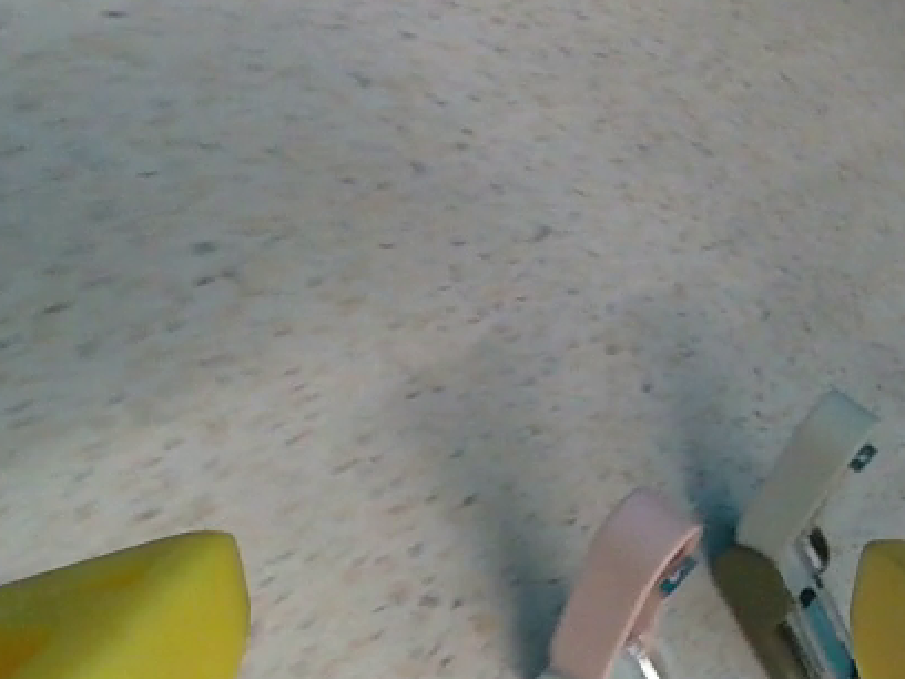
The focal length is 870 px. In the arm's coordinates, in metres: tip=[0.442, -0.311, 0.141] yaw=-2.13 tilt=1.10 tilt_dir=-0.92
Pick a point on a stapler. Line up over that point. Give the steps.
Stapler: pixel (768, 573)
Where the gripper would land: (219, 662)
Offset right in the picture ≈ 0.148 m
Offset up in the picture ≈ 0.030 m
Picture right, in the arm's axes = (cos(yaw), sin(yaw)) = (cos(-2.13), sin(-2.13)) = (-0.531, -0.848)
Picture up, in the arm's axes = (-sin(yaw), cos(yaw)) = (0.848, -0.531)
Move = offset right × picture right + offset up × picture up = 0.148 × (-0.531, -0.848) + 0.030 × (0.848, -0.531) = (-0.053, -0.141) m
New position = tip + move = (0.442, -0.311) + (-0.053, -0.141) = (0.389, -0.452) m
Length of the move = √((-0.053)² + (-0.141)²) = 0.151 m
Lined up before moving (within 0.02 m)? 0.151 ≥ 0.02, so no
